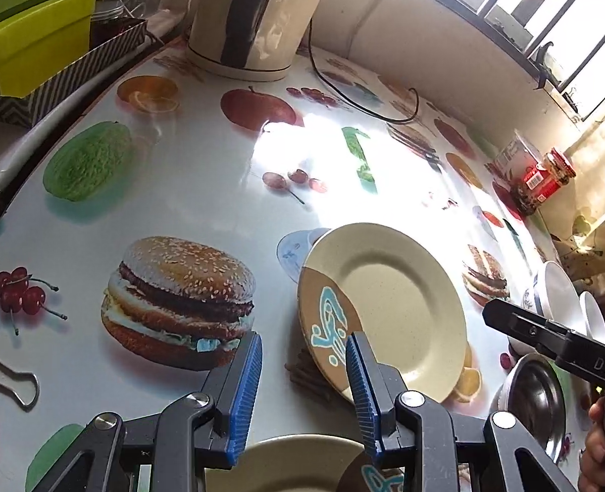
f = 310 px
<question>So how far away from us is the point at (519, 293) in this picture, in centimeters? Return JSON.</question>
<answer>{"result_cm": 32.5}</answer>
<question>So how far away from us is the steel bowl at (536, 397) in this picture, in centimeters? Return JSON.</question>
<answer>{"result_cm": 22.0}</answer>
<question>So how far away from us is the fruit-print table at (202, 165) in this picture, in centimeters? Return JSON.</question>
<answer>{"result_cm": 23.8}</answer>
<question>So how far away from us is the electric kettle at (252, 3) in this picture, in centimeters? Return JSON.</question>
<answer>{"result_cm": 21.1}</answer>
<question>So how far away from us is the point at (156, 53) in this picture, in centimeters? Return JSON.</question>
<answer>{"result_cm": 31.6}</answer>
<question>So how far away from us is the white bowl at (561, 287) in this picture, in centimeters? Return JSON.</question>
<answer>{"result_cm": 26.3}</answer>
